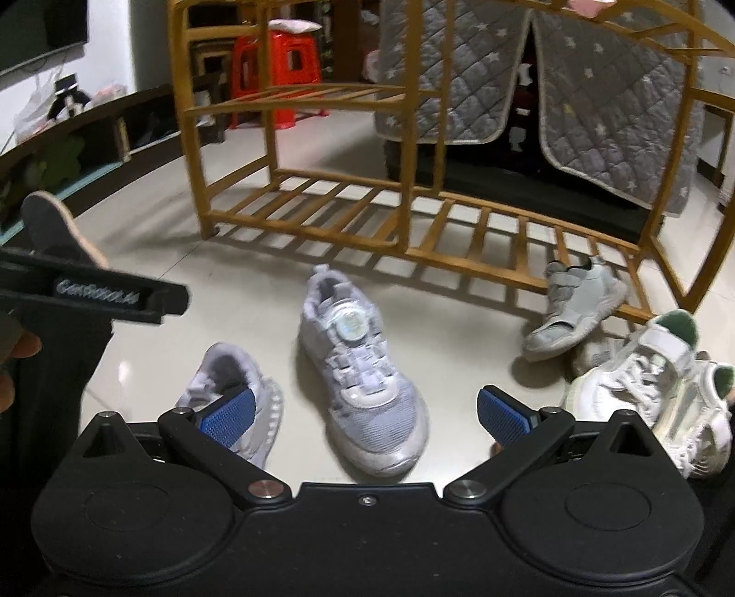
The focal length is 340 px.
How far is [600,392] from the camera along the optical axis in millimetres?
203

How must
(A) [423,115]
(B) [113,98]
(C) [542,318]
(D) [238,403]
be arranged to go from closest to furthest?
(D) [238,403] < (C) [542,318] < (A) [423,115] < (B) [113,98]

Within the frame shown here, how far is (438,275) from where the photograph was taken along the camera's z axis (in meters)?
0.483

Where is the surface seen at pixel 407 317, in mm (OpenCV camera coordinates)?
(46, 13, 418)

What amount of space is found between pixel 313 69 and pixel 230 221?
1195 millimetres

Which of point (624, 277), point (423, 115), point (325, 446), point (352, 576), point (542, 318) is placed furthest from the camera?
point (423, 115)

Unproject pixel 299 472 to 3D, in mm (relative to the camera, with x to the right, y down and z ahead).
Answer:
(-61, 144, 270)

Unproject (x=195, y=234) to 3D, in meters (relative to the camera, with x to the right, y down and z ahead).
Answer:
(-0.330, -0.137, 0.584)

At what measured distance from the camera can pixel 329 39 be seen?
3203mm

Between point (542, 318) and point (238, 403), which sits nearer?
point (238, 403)

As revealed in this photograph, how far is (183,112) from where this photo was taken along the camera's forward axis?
1.348 ft

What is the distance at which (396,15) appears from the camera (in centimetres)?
48.1

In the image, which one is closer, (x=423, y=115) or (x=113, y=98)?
(x=423, y=115)

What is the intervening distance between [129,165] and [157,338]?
0.837 meters

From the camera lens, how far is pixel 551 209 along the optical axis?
0.631m

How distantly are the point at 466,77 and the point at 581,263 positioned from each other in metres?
0.405

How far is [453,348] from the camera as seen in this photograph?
1.245ft

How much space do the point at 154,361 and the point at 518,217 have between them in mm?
599

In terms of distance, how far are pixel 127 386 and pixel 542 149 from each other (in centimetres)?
78.9

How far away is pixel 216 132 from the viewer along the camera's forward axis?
1116 millimetres

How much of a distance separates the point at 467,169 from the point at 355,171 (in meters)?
0.292

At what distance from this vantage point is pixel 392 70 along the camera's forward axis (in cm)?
55.6

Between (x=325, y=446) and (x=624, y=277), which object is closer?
(x=325, y=446)
